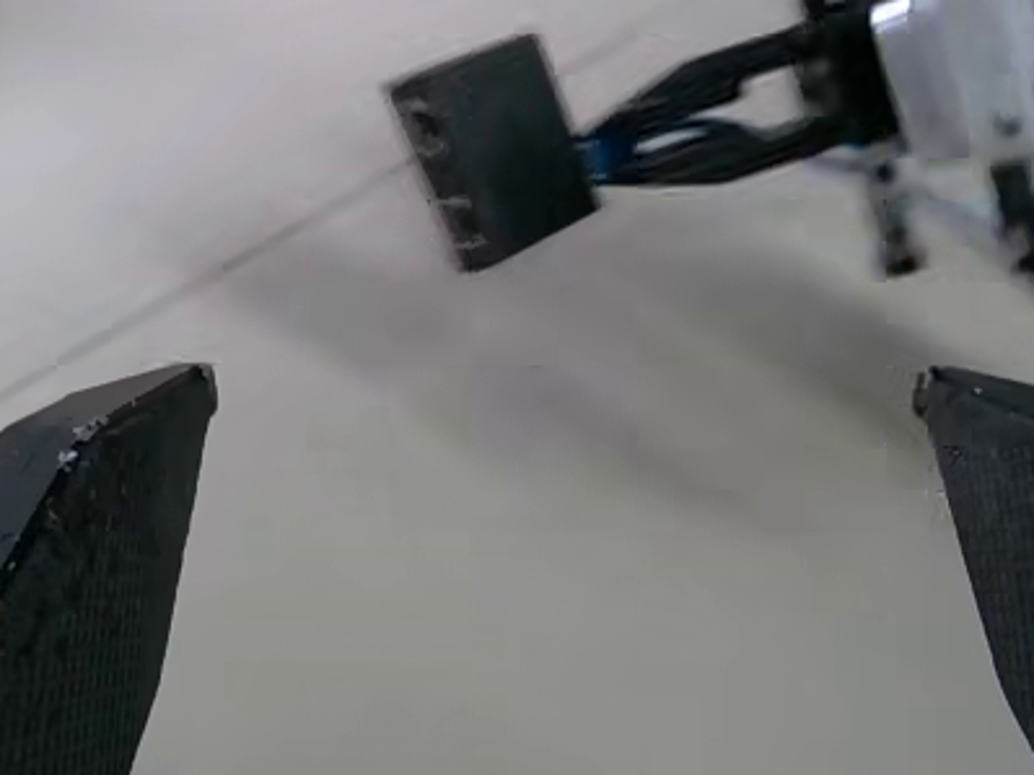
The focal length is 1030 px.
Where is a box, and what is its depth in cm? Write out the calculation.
Location: (493, 149)
Opposite edges: (459, 57), (533, 243)
Span in pixels = sqrt((533 - 459)^2 + (243 - 57)^2) = 200 px
True span: about 5.7 cm
Distance = focal length * true span / span in pixels = 1030 * 5.7 / 200 = 29.4 cm
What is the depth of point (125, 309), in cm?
28.3
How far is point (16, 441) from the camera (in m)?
0.074
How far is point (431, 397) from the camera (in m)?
0.280
